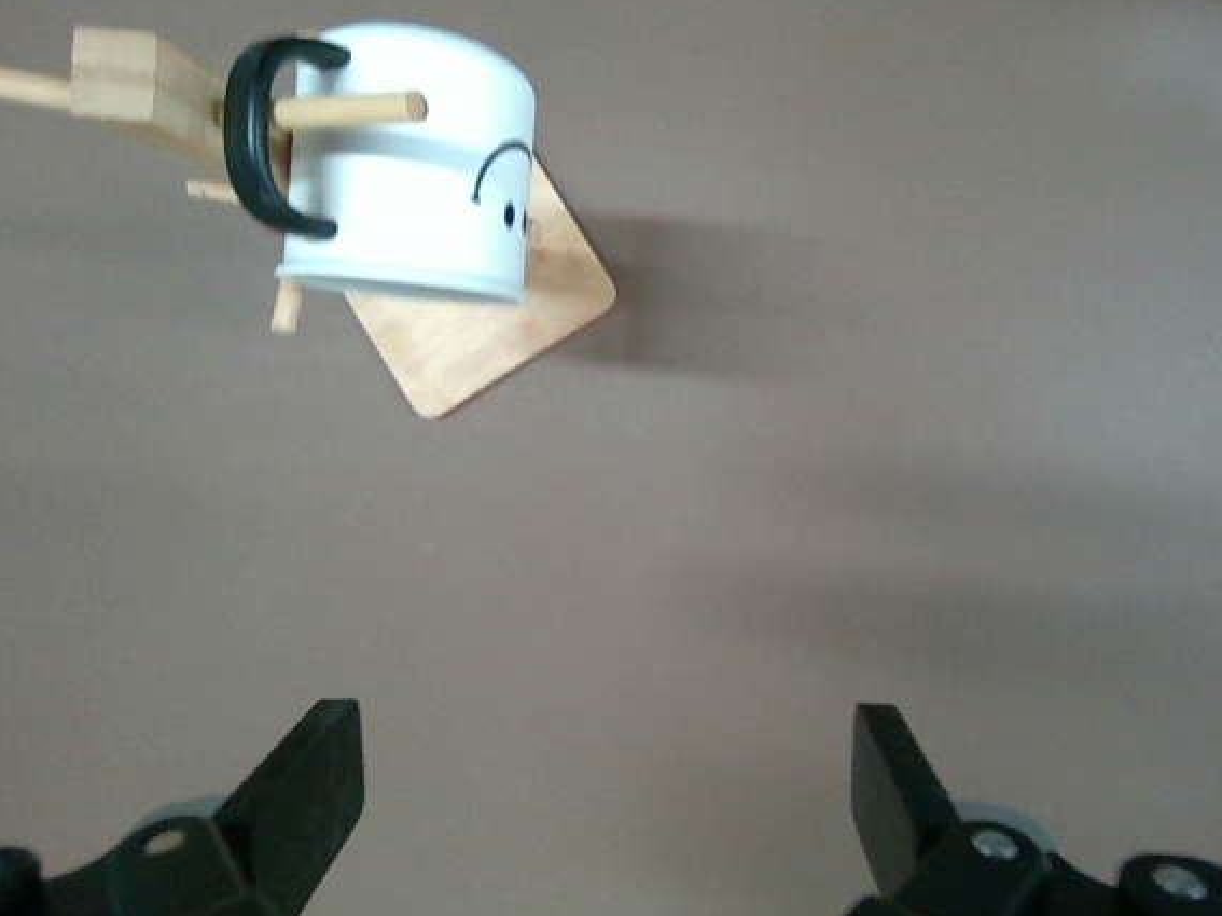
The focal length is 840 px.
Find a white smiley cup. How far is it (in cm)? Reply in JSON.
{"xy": [397, 207], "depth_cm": 28.3}
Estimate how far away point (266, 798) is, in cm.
11.8
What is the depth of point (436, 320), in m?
0.569
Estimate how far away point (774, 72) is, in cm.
55.5
